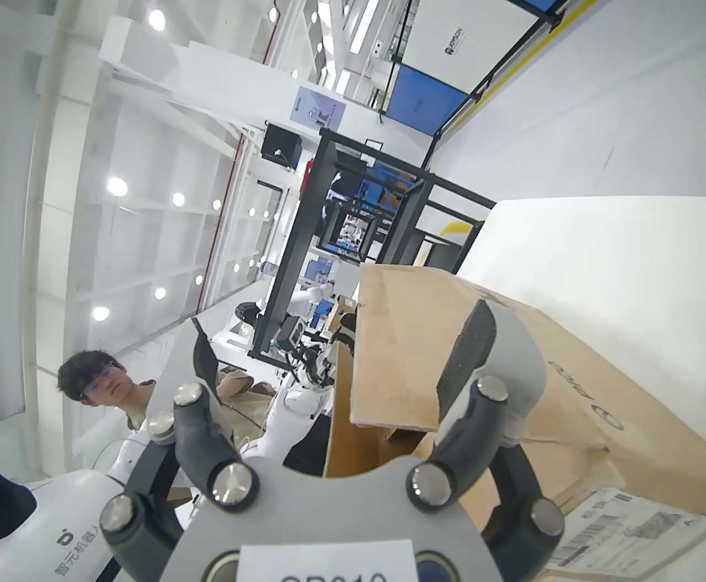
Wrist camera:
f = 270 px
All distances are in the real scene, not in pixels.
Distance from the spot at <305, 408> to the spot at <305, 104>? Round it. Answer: 361 centimeters
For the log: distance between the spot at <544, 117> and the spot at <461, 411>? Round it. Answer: 236 centimeters
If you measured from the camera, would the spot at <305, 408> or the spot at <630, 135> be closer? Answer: The spot at <305, 408>
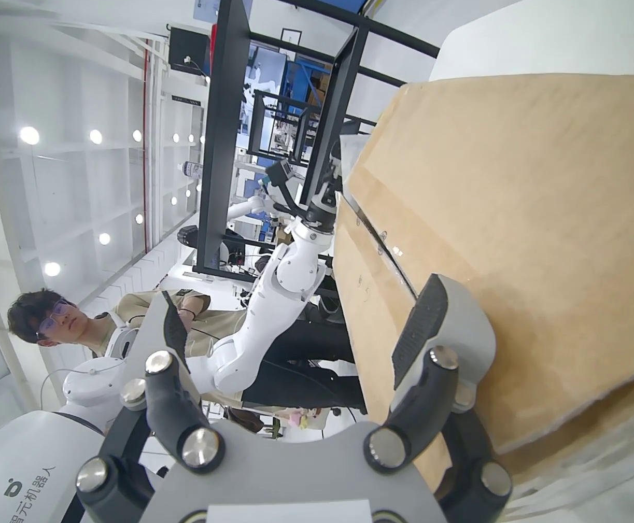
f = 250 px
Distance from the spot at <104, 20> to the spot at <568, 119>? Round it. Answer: 439 centimeters
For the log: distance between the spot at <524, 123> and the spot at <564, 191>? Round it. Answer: 5 centimeters
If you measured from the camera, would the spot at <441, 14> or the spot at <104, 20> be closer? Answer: The spot at <441, 14>
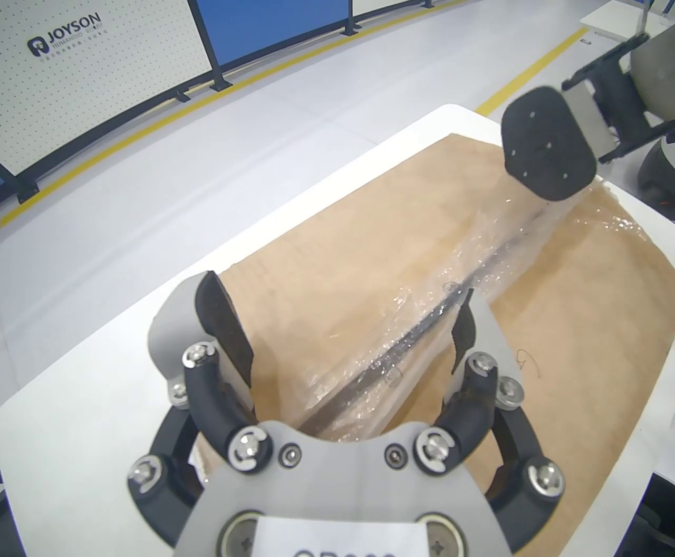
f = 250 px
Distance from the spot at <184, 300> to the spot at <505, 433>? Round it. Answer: 11 centimeters
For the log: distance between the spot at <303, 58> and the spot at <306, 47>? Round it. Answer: 25 centimeters
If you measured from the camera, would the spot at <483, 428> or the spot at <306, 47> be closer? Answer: The spot at <483, 428>
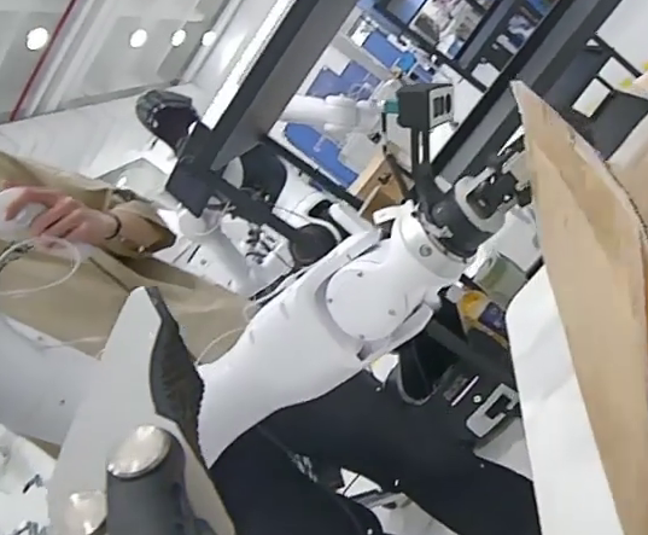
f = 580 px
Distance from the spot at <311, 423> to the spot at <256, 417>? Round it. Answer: 33 centimeters
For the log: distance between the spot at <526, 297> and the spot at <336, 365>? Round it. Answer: 27 centimeters
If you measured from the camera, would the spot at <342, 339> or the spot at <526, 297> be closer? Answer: The spot at <342, 339>
